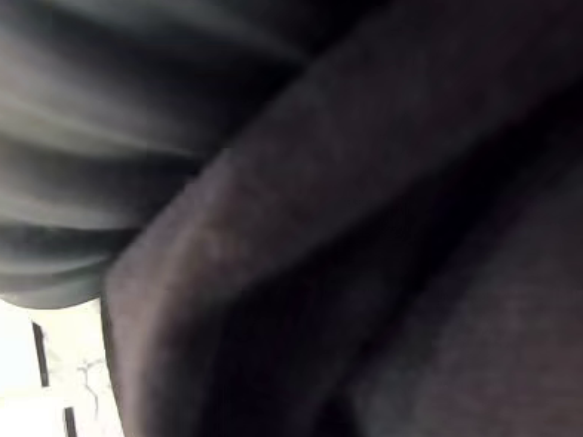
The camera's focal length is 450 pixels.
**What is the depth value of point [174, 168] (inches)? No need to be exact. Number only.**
3

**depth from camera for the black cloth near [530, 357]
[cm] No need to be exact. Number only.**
7

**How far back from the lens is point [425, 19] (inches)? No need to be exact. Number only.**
2

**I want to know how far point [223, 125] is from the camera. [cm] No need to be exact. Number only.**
7

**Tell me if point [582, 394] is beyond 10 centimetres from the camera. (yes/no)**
No.

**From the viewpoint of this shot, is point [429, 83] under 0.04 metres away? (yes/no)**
No.

